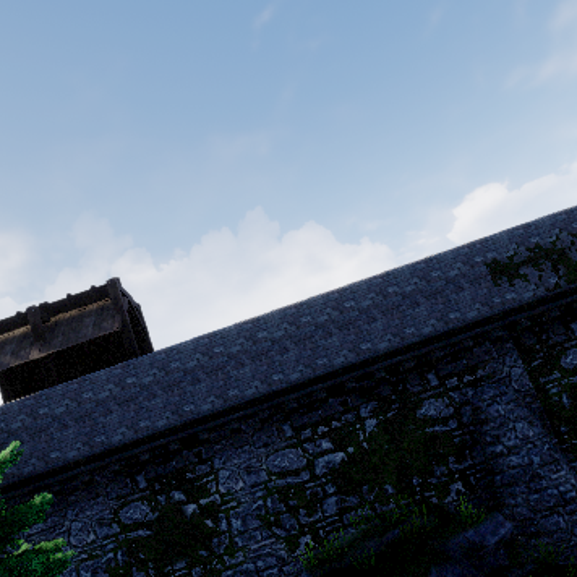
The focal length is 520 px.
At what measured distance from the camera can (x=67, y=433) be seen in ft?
51.9

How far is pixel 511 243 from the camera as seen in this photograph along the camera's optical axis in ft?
58.4

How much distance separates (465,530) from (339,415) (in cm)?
577

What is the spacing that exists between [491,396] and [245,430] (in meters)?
7.85

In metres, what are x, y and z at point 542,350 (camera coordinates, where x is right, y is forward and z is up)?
(8.23, 17.06, -2.16)

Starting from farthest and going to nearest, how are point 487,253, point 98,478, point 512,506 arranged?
point 487,253 > point 98,478 > point 512,506

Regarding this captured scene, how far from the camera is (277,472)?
15.8 meters

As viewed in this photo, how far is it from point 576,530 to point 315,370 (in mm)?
8545

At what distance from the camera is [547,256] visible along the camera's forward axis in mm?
17634

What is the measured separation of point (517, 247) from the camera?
1777cm

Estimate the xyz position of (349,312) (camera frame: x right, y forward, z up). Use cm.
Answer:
(196, 1709, -90)

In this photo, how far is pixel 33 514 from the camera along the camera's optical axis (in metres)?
9.12

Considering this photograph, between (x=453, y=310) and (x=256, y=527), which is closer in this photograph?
(x=256, y=527)

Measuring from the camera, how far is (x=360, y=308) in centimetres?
1712

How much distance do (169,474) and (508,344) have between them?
38.7ft

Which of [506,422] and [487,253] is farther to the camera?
[487,253]

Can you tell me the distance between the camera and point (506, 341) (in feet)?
56.4

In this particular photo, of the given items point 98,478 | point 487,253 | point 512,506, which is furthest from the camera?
point 487,253

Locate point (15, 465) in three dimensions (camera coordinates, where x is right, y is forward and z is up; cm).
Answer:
(-871, 1549, -569)

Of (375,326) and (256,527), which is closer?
(256,527)

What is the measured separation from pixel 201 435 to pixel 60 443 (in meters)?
4.53

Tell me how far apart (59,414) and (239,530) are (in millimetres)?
6901

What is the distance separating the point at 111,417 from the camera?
16.0m
